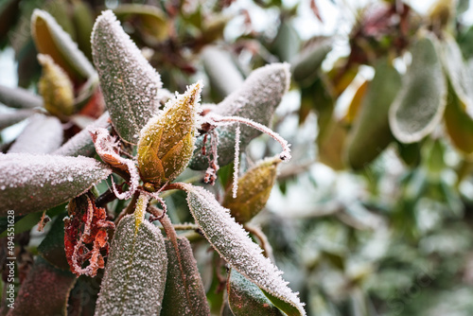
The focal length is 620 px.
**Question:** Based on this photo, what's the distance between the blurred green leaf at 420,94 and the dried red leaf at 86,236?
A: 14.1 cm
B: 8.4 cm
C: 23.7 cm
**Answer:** C

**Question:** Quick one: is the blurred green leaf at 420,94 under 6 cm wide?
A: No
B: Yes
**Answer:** B

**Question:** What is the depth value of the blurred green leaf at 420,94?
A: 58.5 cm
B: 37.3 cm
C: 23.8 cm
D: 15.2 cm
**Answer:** B

